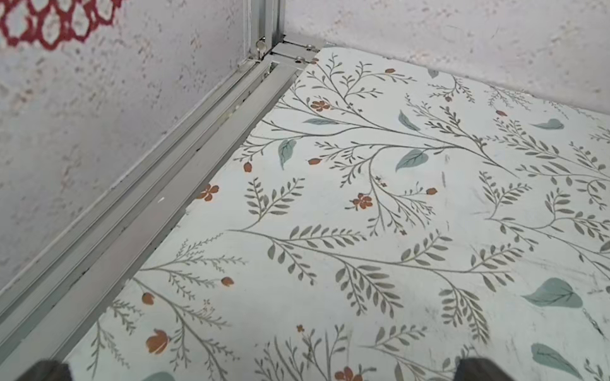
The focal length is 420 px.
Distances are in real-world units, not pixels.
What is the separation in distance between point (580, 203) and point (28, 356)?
35.5 cm

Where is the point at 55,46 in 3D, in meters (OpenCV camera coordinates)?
(-0.150, -0.081, 0.235)

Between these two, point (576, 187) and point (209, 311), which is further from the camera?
point (576, 187)

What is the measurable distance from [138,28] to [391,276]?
232mm

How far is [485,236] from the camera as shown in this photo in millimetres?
285

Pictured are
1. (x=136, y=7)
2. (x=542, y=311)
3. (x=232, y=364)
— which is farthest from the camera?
(x=136, y=7)

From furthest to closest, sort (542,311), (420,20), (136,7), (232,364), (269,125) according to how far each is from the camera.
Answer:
(420,20)
(269,125)
(136,7)
(542,311)
(232,364)

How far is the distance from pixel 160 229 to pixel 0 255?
0.10 m

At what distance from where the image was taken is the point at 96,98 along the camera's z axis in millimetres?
278

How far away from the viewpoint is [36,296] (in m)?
0.26

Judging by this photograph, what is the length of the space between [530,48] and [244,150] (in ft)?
0.94

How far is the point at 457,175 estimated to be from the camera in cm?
32.2

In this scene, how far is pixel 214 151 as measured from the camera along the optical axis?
344 mm

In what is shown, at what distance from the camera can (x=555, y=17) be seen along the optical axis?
1.249 ft

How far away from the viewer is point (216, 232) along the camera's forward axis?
0.27m

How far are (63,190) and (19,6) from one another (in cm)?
12.1

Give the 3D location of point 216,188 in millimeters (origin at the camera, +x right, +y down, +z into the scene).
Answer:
(-65, -3, 302)

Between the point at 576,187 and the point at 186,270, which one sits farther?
the point at 576,187

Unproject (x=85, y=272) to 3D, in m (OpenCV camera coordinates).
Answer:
(-0.140, 0.048, 0.265)

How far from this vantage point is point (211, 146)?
351 mm

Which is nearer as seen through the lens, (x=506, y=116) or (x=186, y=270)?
(x=186, y=270)

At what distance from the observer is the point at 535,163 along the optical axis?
338 millimetres

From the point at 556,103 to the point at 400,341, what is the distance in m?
0.29
